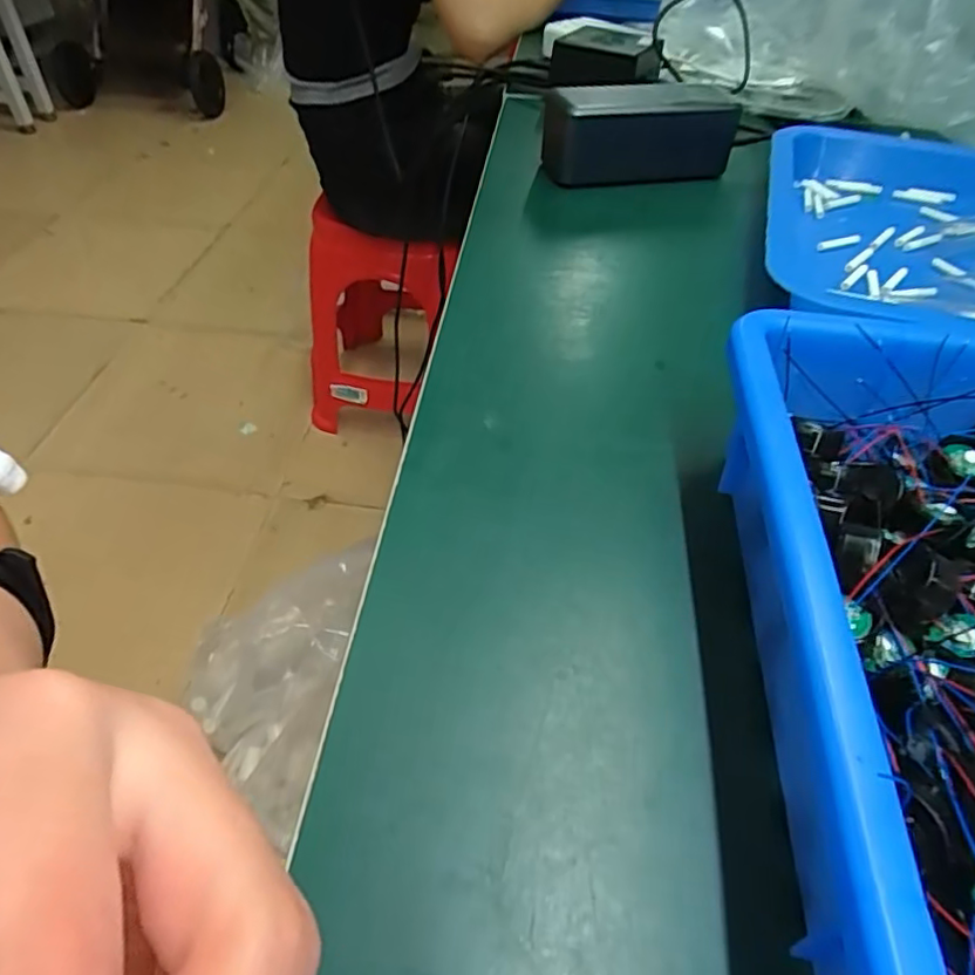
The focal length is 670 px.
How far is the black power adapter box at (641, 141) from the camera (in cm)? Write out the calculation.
Edge pixels: (542, 136), (739, 127)
Actual size: about 14.5 cm
Size in the image = sqrt((739 - 542)^2 + (136 - 127)^2) = 197 px
Depth = focal length * actual size / size in the image = 670 * 14.5 / 197 = 49.3 cm
